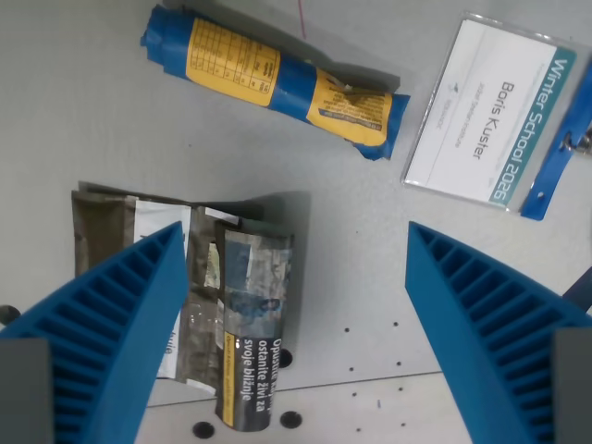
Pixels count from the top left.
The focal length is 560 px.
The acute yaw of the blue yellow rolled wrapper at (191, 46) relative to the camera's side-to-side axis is 21°.
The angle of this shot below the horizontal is 66°.
